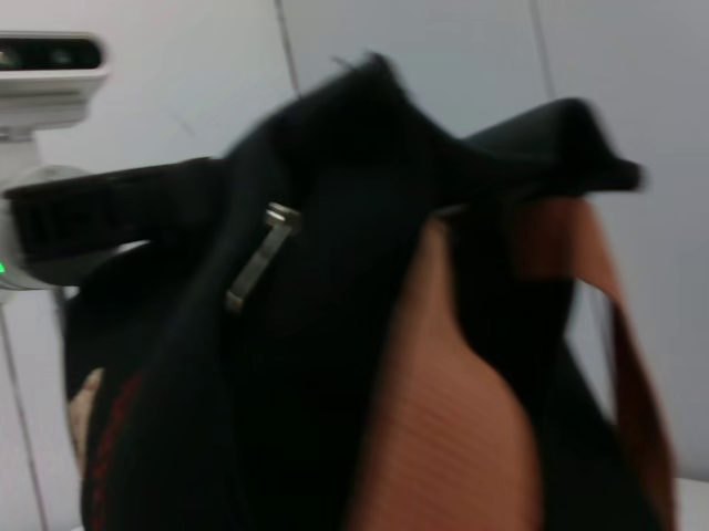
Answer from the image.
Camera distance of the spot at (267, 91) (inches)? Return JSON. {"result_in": 33.7}
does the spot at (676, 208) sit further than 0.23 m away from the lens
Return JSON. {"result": true}
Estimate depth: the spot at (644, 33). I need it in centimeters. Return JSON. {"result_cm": 51.8}
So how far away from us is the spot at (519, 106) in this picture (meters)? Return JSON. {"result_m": 0.634}
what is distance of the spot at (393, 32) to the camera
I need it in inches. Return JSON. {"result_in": 28.8}
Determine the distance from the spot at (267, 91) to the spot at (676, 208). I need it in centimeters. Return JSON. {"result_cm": 52.0}
